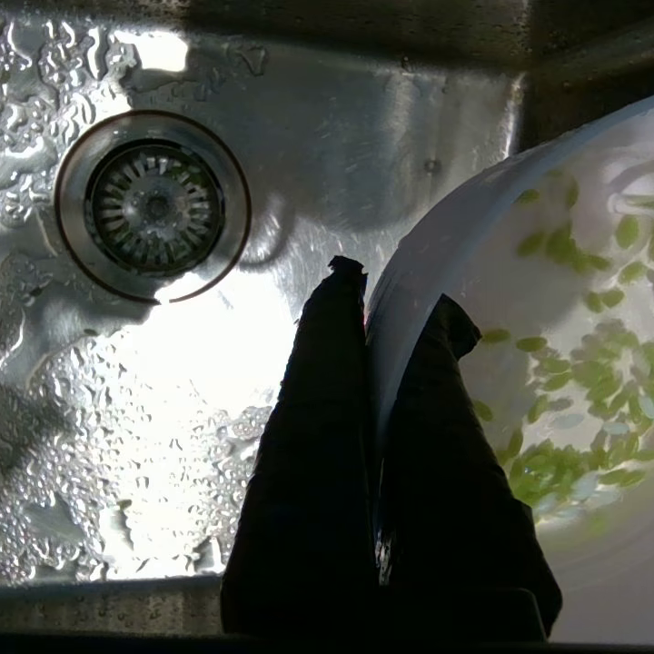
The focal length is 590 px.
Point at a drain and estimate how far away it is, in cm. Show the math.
Position in the image: (151, 187)
Opposite edges: (56, 207), (249, 207)
Size in pixels = 249 - 56 = 193 px
True size ≈ 12.0 cm
Depth = focal length × true size / size in pixels = 590 × 12.0 / 193 = 36.7 cm
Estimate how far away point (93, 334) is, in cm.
39.0
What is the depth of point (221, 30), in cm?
35.4
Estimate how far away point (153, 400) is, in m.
0.408
